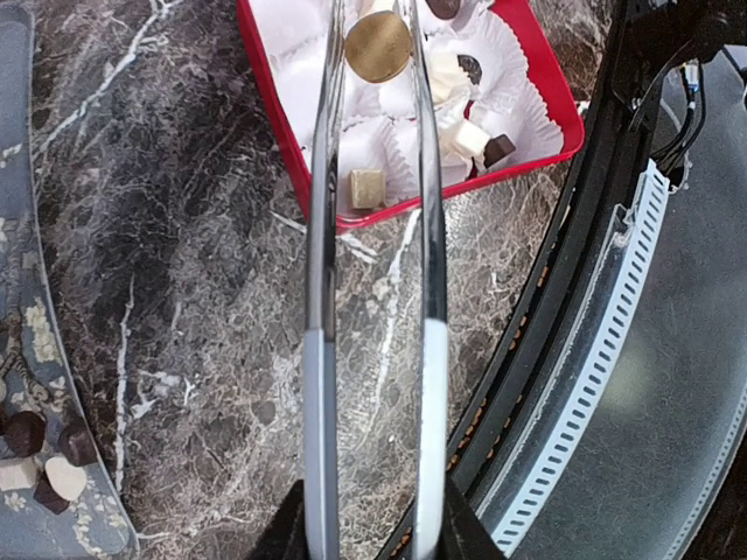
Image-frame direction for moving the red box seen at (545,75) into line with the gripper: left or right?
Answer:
left
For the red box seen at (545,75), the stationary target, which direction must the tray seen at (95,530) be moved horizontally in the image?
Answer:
right
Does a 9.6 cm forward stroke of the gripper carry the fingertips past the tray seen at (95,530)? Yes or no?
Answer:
yes
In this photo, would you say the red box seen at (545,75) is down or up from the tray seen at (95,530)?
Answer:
up
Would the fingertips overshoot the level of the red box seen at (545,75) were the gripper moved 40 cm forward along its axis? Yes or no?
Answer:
yes
